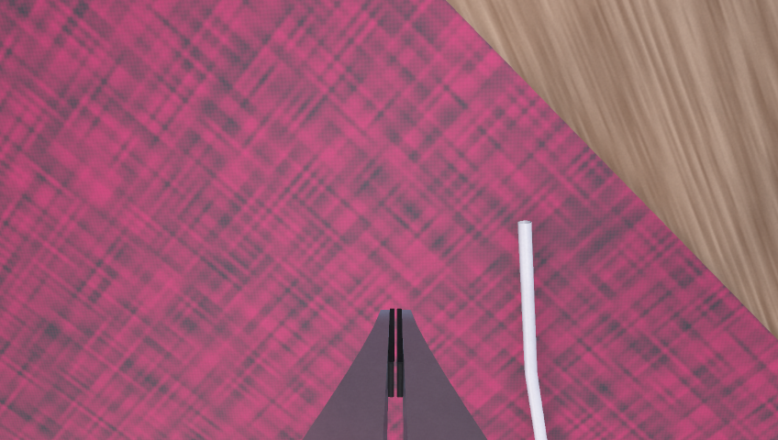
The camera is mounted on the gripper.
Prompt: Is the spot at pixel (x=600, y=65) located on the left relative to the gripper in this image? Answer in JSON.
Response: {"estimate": false}

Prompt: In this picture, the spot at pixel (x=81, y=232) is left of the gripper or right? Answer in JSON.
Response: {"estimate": "left"}

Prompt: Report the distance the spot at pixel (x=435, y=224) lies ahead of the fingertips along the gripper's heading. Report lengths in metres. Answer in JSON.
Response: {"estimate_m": 0.023}

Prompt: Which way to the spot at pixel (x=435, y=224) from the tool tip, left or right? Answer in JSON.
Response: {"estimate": "right"}

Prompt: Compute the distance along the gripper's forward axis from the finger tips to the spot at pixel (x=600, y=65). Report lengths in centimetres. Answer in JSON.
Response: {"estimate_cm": 2.3}

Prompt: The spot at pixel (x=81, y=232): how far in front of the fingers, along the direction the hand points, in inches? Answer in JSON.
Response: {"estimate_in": 1.0}

